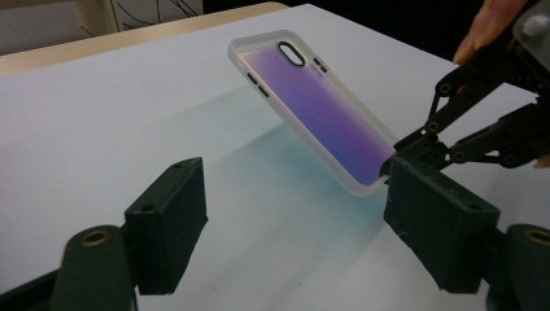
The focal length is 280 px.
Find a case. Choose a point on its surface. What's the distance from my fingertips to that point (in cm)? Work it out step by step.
Where the fingertips would meet: pixel (298, 174), depth ~ 11.4 cm
Case: pixel (321, 113), depth ~ 21.9 cm
Forward = object depth - fingertip depth = 21.9 - 11.4 = 10.5 cm
Right of the fingertips ~ 2.7 cm
Down from the fingertips ~ -4.1 cm
Straight-line distance = sqrt(forward**2 + right**2 + down**2) = sqrt(10.5**2 + 2.7**2 + (-4.1)**2) = 11.6 cm
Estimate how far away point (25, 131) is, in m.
0.243
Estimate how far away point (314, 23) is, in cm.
51.2
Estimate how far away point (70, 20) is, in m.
1.891
